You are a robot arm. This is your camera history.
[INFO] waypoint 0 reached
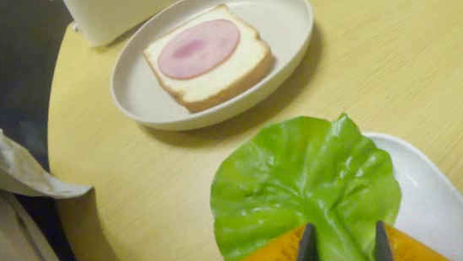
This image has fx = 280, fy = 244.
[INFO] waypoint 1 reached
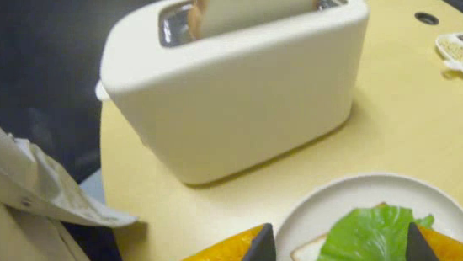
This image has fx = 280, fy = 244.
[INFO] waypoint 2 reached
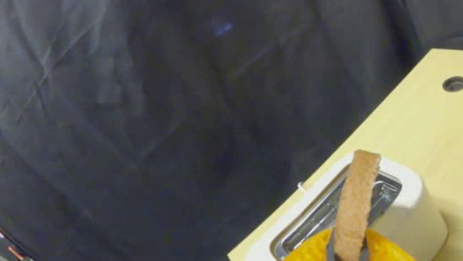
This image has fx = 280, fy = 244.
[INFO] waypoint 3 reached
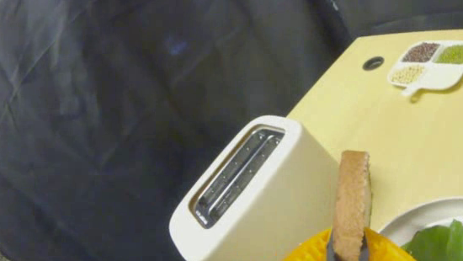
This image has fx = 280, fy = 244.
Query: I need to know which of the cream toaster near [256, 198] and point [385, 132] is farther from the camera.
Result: Point [385, 132]
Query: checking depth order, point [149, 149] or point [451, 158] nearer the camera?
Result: Point [451, 158]
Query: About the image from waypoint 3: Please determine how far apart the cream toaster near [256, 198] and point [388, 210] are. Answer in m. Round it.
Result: ~0.18 m
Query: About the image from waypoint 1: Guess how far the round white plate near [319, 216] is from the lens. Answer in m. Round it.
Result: ~0.24 m
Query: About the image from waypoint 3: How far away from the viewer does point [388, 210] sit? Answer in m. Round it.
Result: ~0.31 m
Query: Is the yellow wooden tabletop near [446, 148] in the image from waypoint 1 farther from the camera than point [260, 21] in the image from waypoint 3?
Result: No
